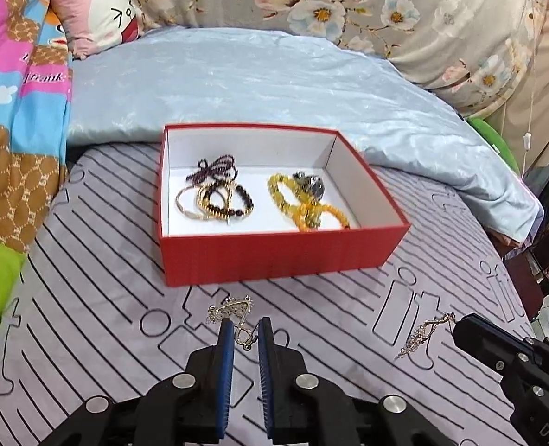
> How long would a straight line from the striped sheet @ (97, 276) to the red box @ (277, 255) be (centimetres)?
About 16.4 cm.
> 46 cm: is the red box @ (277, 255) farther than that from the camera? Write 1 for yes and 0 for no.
0
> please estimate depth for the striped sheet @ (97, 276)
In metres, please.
About 0.218 m from the camera.
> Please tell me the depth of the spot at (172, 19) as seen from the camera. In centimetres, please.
The camera is 83.0 cm from the spot at (172, 19).
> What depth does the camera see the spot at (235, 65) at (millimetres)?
I'd estimate 610 mm.
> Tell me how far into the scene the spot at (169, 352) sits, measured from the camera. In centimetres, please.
19.1 cm.
